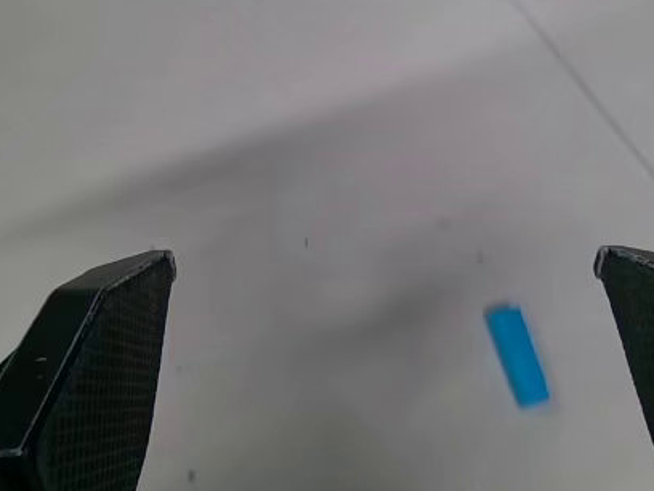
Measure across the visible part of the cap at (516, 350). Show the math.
Actual size ≈ 3.6 cm
Edges: (499, 304), (537, 406)
Apparent size = sqrt((537 - 499)^2 + (406 - 304)^2) = 109 px
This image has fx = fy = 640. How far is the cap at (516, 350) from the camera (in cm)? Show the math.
Depth = focal length * actual size / apparent size = 640 * 3.6 / 109 = 21.1 cm
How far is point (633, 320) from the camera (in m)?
0.093
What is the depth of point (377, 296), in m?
0.210
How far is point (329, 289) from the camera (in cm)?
20.6
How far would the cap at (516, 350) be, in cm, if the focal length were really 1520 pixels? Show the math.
Depth = focal length * actual size / apparent size = 1520 * 3.6 / 109 = 50.2 cm
